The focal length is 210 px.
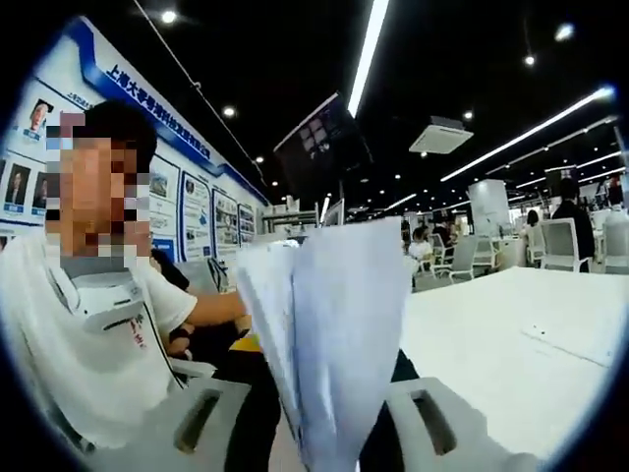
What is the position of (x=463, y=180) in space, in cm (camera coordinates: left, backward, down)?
(-408.2, -445.8, -160.8)

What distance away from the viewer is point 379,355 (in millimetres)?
58

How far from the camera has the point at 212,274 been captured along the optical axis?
211.2 cm

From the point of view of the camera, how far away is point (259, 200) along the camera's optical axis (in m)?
5.14

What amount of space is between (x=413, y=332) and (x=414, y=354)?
95 millimetres

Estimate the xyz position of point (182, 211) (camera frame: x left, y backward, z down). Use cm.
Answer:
(141.7, -186.7, -28.7)

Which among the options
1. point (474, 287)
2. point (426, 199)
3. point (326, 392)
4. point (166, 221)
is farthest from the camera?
point (426, 199)

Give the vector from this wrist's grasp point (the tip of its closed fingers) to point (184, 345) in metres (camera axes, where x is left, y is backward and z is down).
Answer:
(0.544, -0.507, 0.380)

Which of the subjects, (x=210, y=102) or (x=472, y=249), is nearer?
(x=472, y=249)

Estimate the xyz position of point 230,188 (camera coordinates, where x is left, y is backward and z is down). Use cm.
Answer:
(147.2, -331.2, -87.9)

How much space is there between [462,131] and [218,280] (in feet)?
13.28

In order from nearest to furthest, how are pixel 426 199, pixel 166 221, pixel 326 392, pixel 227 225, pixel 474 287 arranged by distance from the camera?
pixel 326 392
pixel 474 287
pixel 166 221
pixel 227 225
pixel 426 199

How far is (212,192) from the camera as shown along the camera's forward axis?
2646 millimetres

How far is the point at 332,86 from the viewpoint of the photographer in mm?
2110

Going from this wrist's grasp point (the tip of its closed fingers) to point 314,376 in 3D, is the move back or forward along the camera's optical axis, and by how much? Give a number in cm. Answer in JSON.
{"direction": "back", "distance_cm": 6.7}

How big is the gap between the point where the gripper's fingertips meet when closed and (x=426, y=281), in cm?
249.6

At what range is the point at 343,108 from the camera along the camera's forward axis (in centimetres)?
72.5

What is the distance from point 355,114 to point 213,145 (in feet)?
6.84

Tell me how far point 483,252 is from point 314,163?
3.14m

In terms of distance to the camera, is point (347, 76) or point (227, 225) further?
point (227, 225)

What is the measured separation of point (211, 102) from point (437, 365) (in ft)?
10.12

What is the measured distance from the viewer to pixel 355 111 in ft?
7.33

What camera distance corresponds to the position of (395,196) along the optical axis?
5.01 meters

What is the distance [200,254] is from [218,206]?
0.94m

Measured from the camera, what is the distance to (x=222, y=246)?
9.422ft

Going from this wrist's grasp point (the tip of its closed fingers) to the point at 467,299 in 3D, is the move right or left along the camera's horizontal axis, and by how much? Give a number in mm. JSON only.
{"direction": "right", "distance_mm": 457}
